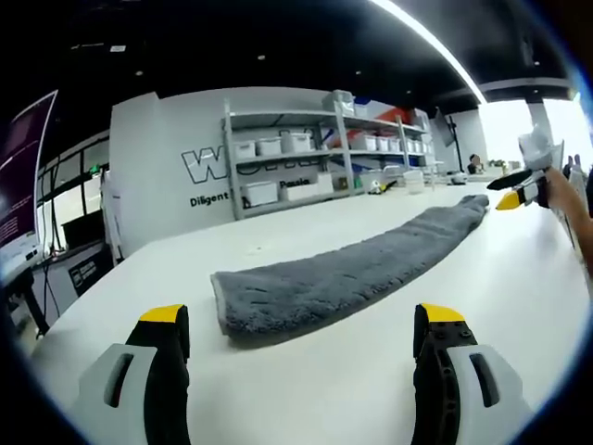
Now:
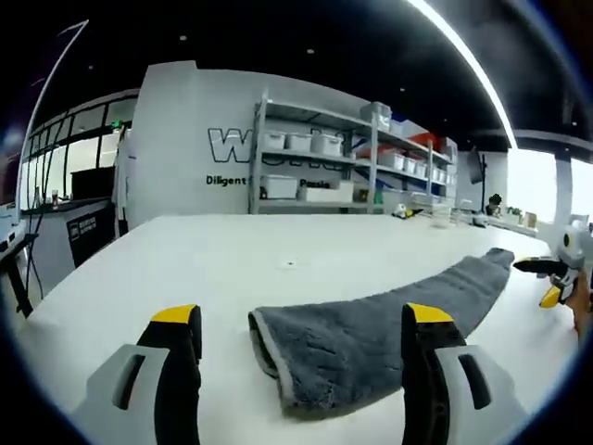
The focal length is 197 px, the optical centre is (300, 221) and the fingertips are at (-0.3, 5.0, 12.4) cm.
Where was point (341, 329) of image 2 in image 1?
[281, 278]
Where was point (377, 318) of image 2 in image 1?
[317, 268]
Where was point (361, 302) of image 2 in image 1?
[305, 259]
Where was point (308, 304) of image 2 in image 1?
[259, 267]
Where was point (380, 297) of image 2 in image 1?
[326, 254]
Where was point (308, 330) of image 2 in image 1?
[250, 280]
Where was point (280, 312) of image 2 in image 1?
[233, 273]
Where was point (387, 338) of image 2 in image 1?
[320, 280]
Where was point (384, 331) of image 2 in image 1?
[319, 275]
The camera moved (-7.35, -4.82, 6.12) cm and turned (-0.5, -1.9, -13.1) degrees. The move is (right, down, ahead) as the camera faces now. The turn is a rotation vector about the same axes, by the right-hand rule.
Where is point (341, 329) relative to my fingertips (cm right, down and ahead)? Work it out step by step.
Same point in image 1: (281, 278)
Lens distortion: too large to triangulate
Estimated depth ≈ 17.7 cm
Right of the camera ≈ 4.2 cm
Down from the camera ≈ 11.0 cm
From the fingertips = (right, down, depth) - fingertips = (4.2, 11.0, 17.7) - (-0.3, 5.0, 12.4) = (4.5, 6.0, 5.3) cm
Between the fingers? no
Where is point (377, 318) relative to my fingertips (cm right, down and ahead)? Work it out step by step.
Same point in image 1: (317, 268)
Lens distortion: too large to triangulate
Estimated depth ≈ 20.1 cm
Right of the camera ≈ 9.2 cm
Down from the camera ≈ 11.5 cm
From the fingertips = (right, down, depth) - fingertips = (9.2, 11.5, 20.1) - (-0.3, 5.0, 12.4) = (9.5, 6.5, 7.7) cm
Between the fingers? no
